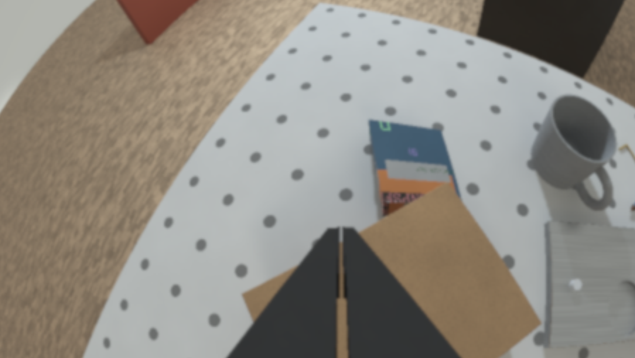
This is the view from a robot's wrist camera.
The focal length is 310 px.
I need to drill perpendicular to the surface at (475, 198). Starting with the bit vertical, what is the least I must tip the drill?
0 deg.
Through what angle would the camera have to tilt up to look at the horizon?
60 deg.
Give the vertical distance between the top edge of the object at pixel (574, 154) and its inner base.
6 centimetres.
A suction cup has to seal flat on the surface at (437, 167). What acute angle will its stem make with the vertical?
24 deg.
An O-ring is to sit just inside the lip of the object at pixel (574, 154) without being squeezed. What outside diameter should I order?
7 centimetres.
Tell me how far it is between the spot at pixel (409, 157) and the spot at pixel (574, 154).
14 centimetres.
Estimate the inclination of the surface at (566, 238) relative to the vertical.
90 deg.
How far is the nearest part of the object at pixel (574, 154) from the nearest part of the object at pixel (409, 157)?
9 centimetres.
